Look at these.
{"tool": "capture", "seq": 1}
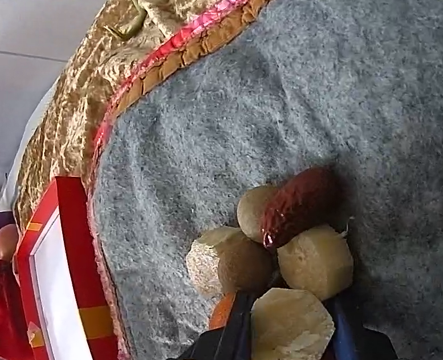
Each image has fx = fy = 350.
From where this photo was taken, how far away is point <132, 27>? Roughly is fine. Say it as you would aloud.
Twenty-five centimetres
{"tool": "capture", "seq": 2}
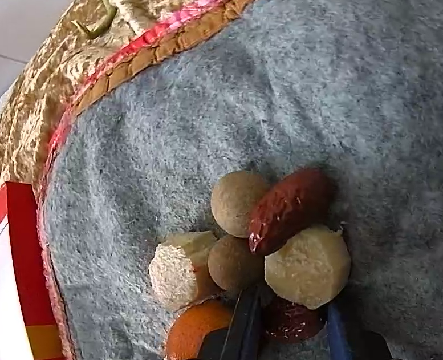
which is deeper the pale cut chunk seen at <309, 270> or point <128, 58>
Point <128, 58>
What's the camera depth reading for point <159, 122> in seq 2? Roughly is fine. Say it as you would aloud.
Fifteen centimetres
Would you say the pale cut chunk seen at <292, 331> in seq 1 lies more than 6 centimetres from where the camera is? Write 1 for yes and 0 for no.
1
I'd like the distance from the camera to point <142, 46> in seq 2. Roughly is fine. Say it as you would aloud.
Seventeen centimetres
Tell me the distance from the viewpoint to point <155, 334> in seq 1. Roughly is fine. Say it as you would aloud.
Twenty-one centimetres
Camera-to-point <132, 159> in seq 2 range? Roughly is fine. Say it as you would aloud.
Seventeen centimetres
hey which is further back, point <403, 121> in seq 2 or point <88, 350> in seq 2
Point <88, 350> in seq 2
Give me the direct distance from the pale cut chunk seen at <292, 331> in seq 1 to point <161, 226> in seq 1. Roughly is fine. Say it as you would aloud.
Eleven centimetres
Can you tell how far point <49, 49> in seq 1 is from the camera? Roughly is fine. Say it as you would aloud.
Thirty-four centimetres
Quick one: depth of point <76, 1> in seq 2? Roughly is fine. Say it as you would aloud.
Twenty-six centimetres
